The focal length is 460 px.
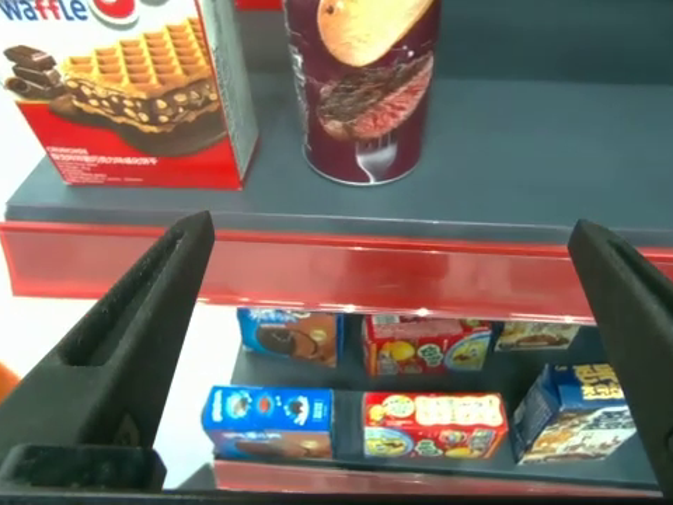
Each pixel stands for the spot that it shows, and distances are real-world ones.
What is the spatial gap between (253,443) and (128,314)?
420mm

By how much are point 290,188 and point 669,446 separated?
0.181 metres

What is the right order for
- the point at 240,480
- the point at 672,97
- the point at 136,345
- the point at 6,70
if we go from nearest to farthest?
the point at 136,345
the point at 6,70
the point at 672,97
the point at 240,480

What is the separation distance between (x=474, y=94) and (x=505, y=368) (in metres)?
0.383

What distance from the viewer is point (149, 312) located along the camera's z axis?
0.300 feet

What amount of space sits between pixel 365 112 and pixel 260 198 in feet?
0.212

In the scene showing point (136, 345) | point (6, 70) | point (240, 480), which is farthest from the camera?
point (240, 480)

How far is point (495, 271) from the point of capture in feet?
0.680

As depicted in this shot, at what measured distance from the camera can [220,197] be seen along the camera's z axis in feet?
0.739

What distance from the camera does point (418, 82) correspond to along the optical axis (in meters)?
0.194

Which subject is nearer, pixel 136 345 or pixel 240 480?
pixel 136 345

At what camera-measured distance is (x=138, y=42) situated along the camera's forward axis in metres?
0.179

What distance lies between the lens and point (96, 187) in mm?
232

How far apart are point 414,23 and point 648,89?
0.201 metres

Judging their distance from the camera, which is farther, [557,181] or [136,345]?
[557,181]

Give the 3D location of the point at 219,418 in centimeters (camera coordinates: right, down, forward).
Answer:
(-11.5, 16.3, 45.3)

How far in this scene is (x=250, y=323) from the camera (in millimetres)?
559

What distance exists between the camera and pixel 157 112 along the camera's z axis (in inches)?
7.89

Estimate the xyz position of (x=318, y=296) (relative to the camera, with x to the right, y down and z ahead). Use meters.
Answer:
(-0.008, 0.021, 0.220)

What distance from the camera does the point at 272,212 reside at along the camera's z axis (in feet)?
0.711

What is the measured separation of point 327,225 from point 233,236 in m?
0.043

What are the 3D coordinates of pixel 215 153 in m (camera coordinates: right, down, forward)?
(-0.056, -0.046, 0.215)
